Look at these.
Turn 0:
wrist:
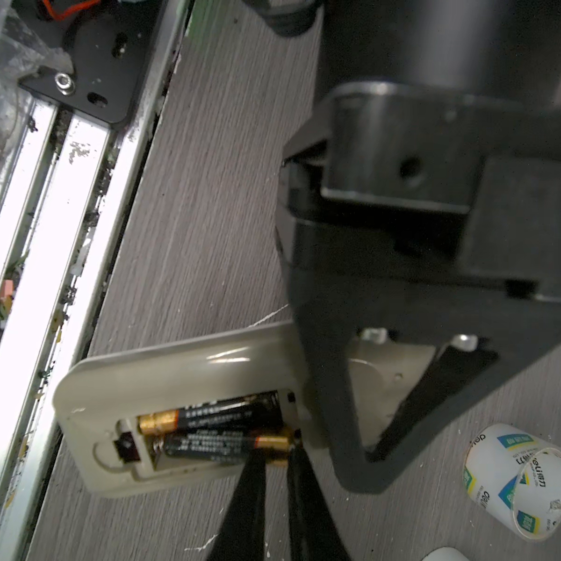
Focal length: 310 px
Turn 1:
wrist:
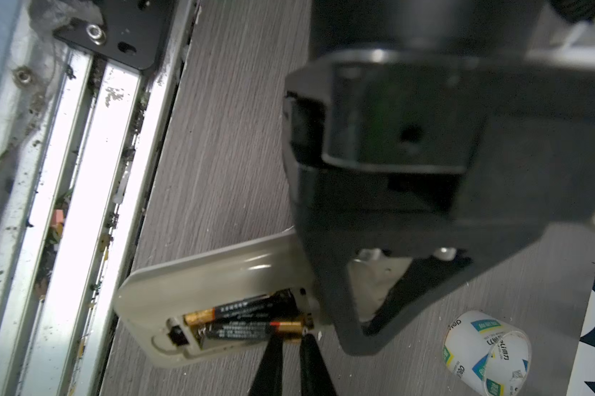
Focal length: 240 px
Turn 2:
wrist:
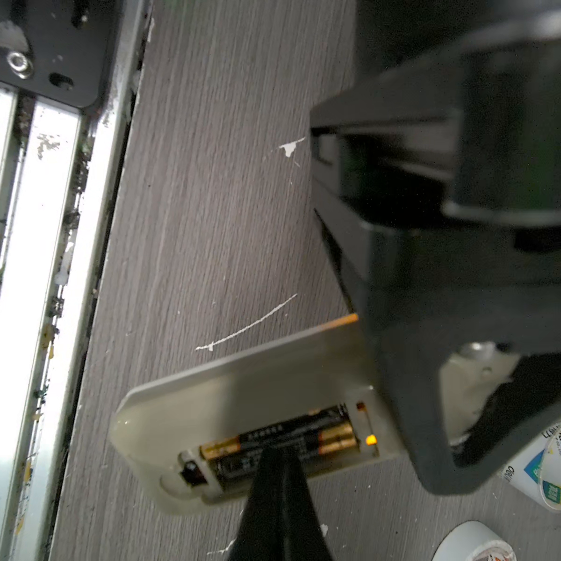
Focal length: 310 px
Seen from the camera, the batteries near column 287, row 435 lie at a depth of 3.6 inches.
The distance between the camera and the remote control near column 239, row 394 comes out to 3.5 inches.
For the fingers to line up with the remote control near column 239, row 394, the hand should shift 0.4 inches to the left.
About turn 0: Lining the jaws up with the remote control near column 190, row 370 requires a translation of 1.0 inches to the left and 0.9 inches up.
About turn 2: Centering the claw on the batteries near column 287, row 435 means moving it 0.1 inches to the right and 0.3 inches up.
